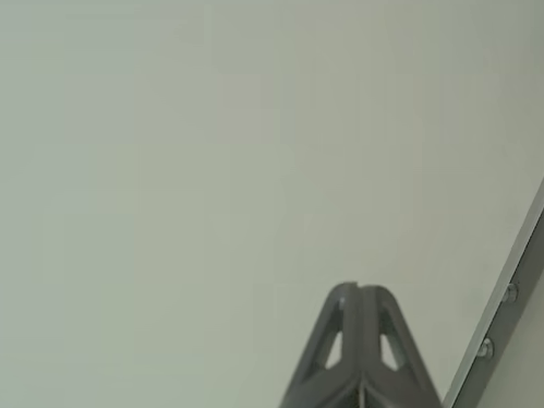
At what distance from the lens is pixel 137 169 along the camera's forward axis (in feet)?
2.187

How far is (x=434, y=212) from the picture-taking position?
2.287ft

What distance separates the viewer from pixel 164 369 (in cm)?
78.6

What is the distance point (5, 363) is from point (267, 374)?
36.3 cm

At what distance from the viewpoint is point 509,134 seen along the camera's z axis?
0.656 meters

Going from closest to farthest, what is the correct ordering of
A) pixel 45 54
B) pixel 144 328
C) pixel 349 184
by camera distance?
pixel 45 54 → pixel 349 184 → pixel 144 328

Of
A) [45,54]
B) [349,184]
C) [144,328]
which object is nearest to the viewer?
[45,54]

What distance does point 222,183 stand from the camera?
0.677 meters

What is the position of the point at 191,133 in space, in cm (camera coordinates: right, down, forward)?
(-9.2, -8.0, 65.2)

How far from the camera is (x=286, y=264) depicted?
72.4 centimetres

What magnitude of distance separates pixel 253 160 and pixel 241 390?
1.198 ft

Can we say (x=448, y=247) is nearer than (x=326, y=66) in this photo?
No

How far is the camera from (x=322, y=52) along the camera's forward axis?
61.8 cm

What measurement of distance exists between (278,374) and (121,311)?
246mm

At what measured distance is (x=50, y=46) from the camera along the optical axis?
61.1cm

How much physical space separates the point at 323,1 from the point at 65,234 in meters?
0.413

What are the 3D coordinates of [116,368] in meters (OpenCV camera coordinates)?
(-0.223, 0.237, 0.782)

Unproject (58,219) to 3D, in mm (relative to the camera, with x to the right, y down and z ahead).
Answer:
(-257, 22, 686)

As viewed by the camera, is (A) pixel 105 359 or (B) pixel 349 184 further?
(A) pixel 105 359

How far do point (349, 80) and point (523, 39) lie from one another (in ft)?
0.687

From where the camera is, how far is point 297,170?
67.3 cm

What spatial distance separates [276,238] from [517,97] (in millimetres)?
350

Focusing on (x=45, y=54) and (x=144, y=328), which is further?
(x=144, y=328)
